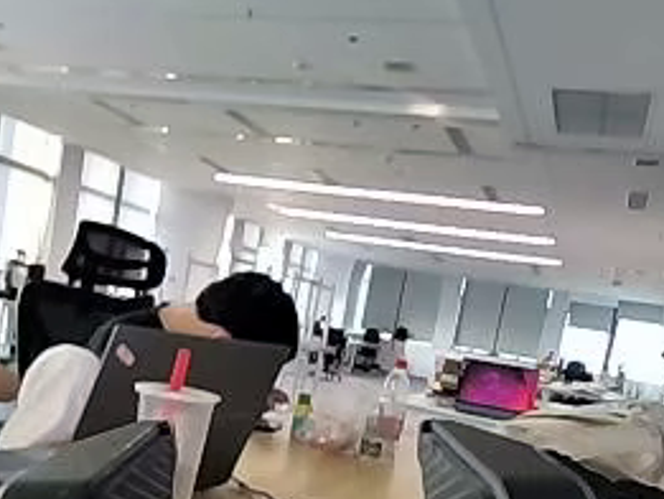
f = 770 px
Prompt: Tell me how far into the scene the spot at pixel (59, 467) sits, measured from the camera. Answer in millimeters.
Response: Approx. 75 millimetres

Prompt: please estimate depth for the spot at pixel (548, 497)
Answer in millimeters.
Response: Approx. 68 millimetres

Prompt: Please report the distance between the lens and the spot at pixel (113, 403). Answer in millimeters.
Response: Approx. 826 millimetres

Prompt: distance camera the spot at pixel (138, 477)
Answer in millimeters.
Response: Approx. 78 millimetres

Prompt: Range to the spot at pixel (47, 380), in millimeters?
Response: Approx. 1127 millimetres

